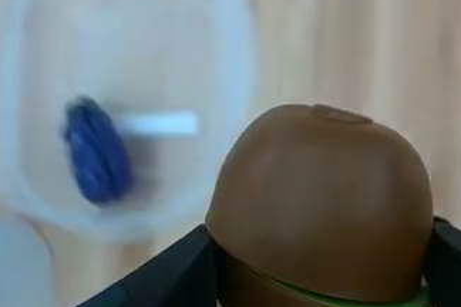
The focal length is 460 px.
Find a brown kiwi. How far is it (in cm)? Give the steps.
Position in the image: (318, 245)
Edges: (216, 243), (423, 260)
Size in pixels = sqrt((423 - 216)^2 + (260 - 243)^2) = 208 px
True size: about 4.3 cm
Distance = focal length * true size / size in pixels = 460 * 4.3 / 208 = 9.5 cm
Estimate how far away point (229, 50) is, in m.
0.27
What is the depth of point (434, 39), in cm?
22.6
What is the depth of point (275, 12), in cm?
25.9
